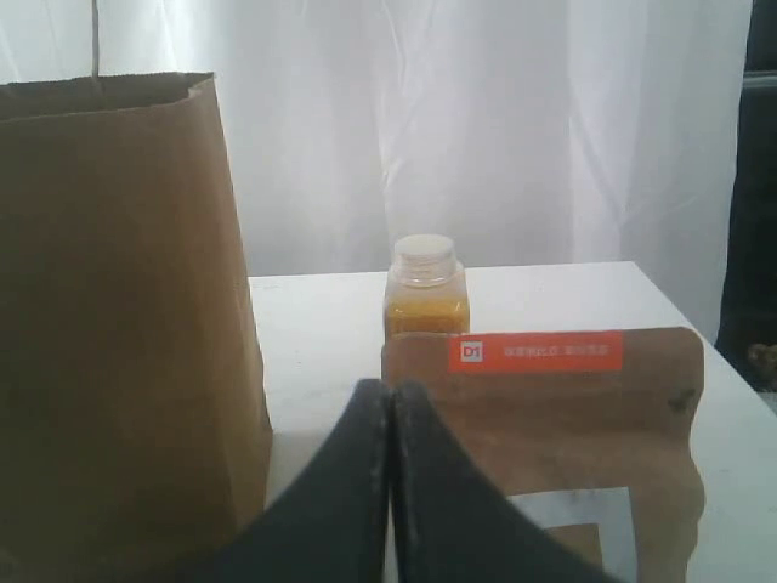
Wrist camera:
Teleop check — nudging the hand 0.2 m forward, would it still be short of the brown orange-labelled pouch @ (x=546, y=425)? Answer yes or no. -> No
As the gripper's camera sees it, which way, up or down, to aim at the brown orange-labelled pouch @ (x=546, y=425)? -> down
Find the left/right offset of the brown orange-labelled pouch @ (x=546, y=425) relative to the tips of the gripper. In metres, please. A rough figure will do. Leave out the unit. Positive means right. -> +0.06
